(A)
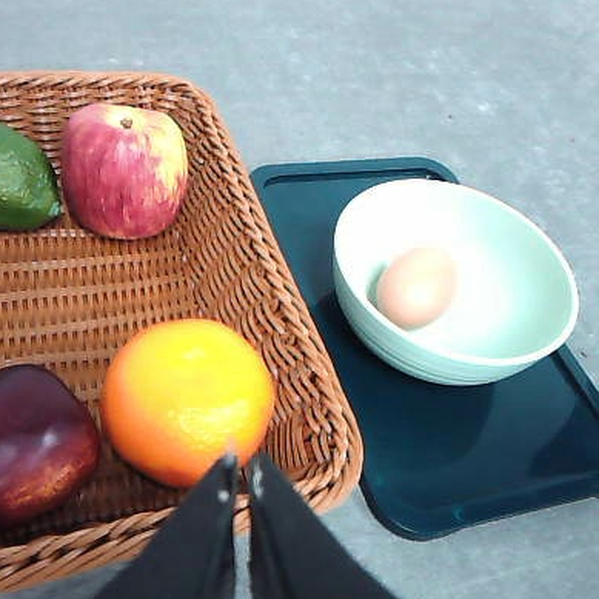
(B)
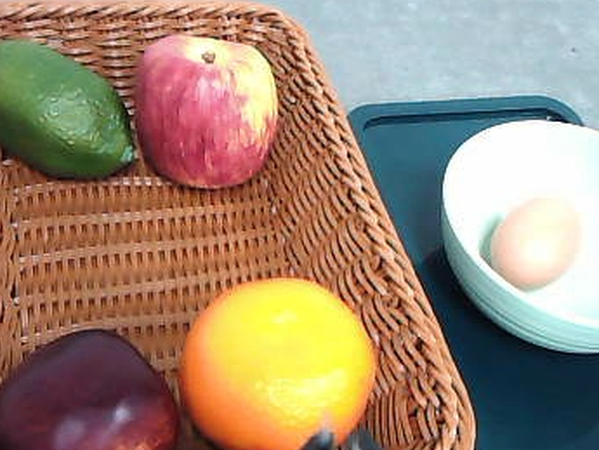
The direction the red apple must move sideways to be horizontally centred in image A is right.
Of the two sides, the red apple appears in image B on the left.
